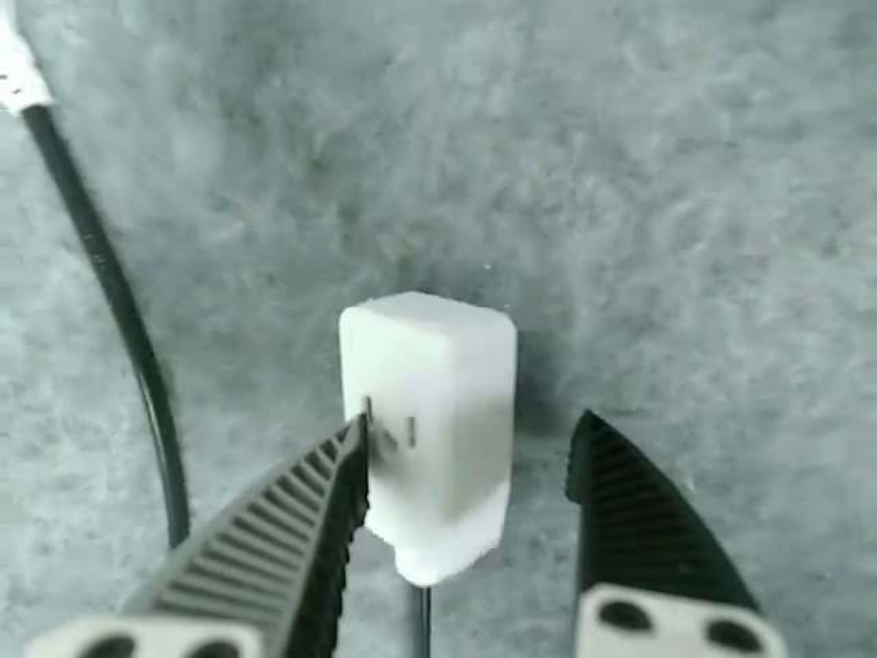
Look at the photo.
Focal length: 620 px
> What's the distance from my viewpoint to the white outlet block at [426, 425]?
Estimated at 10.6 centimetres.
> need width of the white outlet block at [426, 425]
Close to 2.8 centimetres.
